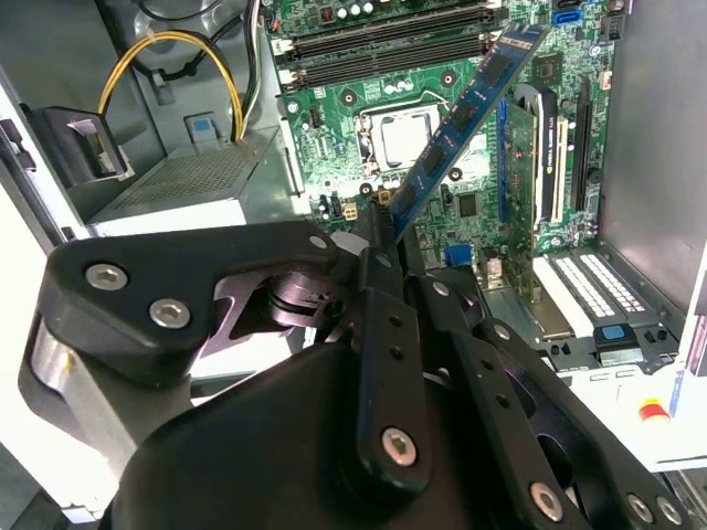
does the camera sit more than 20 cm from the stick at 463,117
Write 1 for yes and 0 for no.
0
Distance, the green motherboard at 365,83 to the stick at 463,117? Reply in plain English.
Somewhere around 19.2 cm.
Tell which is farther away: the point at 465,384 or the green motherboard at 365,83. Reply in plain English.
The farther one is the green motherboard at 365,83.
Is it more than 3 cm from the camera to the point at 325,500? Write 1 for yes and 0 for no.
1
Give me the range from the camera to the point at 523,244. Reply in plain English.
It's about 33.0 cm away.
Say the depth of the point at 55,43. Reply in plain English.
23.9 cm.
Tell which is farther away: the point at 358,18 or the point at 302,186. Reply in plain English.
The point at 302,186 is deeper.
